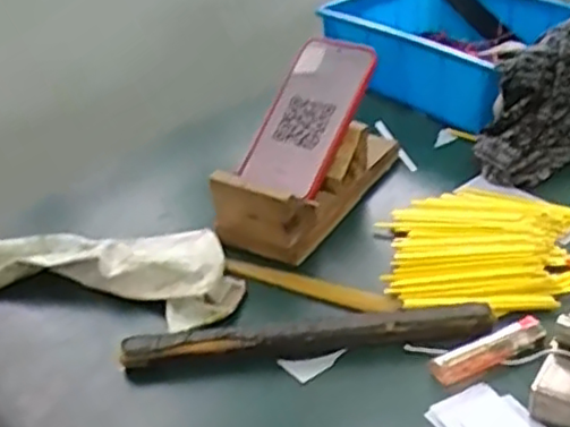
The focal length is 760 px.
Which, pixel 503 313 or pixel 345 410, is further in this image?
pixel 503 313

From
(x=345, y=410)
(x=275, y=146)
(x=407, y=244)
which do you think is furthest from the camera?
(x=275, y=146)

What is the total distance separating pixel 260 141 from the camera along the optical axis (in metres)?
0.69

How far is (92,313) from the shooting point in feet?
1.93

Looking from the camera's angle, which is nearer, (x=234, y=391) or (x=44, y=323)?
(x=234, y=391)

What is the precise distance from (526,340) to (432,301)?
7.3cm

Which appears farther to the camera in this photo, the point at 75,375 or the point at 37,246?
the point at 37,246

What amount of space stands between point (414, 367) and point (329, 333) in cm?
6.3

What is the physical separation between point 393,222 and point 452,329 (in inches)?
5.35

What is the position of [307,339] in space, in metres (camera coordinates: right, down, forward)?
(0.016, 0.088, 0.526)

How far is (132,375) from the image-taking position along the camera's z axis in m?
0.53

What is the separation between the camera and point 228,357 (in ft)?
1.73

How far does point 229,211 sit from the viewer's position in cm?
63.1

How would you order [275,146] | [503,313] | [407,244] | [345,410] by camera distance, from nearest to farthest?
[345,410] < [503,313] < [407,244] < [275,146]

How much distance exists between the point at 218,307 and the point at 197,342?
0.04m

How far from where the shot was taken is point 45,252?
617mm

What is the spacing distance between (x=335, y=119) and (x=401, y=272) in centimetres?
16.6

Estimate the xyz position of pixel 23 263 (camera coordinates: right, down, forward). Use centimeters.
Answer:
(-20.8, 4.0, 60.8)

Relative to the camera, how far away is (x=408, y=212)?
64.2 centimetres

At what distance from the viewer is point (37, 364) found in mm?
553

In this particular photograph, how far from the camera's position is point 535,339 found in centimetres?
51.5

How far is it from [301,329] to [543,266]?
0.19 m

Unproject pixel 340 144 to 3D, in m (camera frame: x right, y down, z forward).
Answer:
(0.049, -0.061, 0.665)
